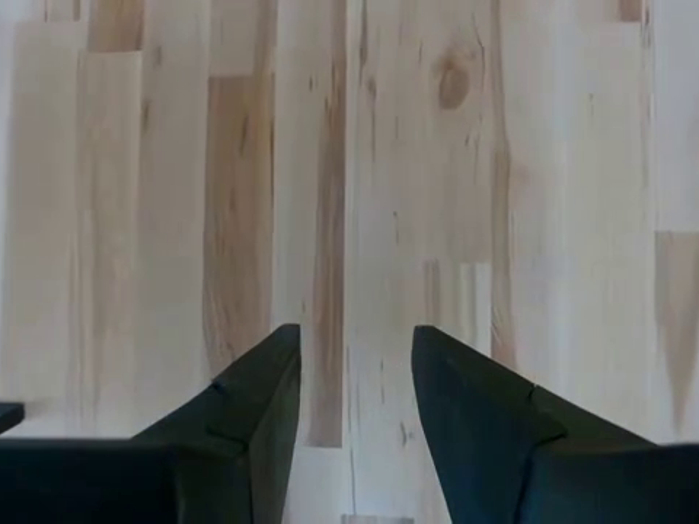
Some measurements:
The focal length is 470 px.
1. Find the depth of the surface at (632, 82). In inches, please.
Roughly 11.6 in from the viewpoint.
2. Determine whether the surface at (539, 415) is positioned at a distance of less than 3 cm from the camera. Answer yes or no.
no
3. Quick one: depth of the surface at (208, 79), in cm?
Maybe 30.0 cm.
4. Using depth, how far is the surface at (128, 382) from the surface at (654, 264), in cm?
Best guess: 32.8 cm.
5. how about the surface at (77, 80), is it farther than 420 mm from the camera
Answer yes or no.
no
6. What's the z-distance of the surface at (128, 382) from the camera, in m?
Estimated at 0.289 m.
